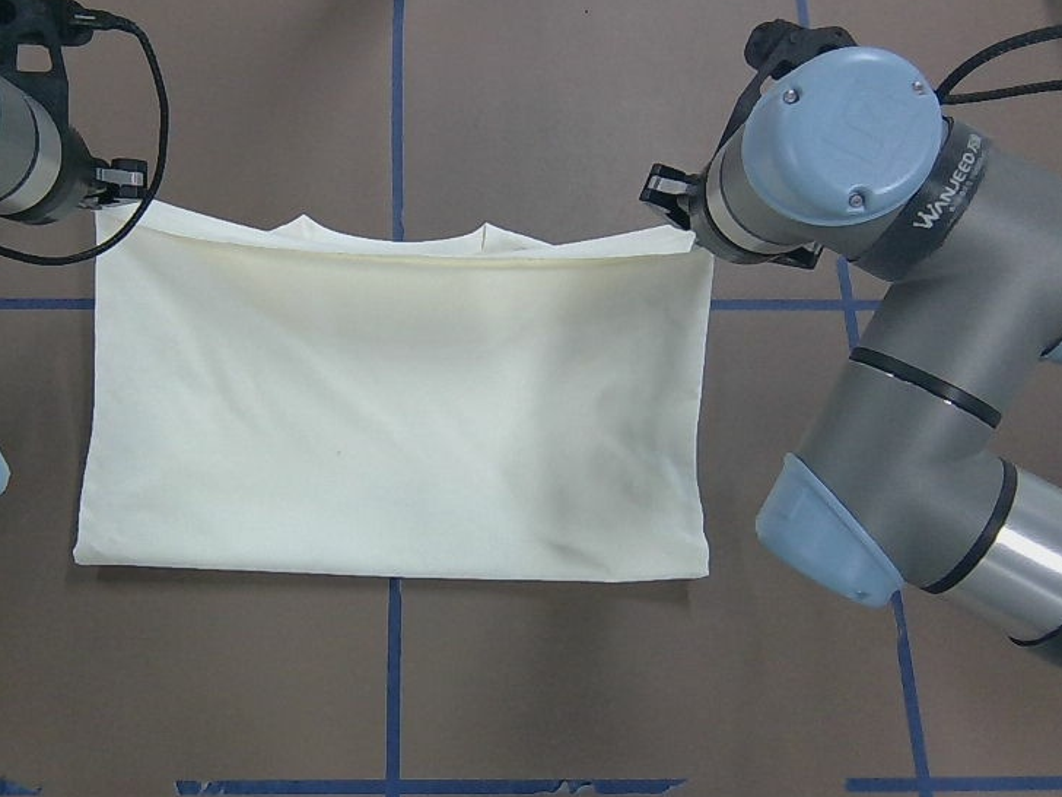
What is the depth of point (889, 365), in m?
0.484
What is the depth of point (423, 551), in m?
0.799
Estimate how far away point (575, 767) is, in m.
0.763
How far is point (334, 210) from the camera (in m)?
0.933
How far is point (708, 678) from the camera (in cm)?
78.9
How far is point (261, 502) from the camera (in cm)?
81.2
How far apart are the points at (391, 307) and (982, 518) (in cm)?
49.6
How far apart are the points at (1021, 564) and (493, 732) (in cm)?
40.9
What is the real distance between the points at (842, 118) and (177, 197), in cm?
64.3
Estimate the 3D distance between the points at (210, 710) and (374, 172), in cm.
49.5
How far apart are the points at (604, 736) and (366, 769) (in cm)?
18.1
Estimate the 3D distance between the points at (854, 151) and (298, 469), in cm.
50.2
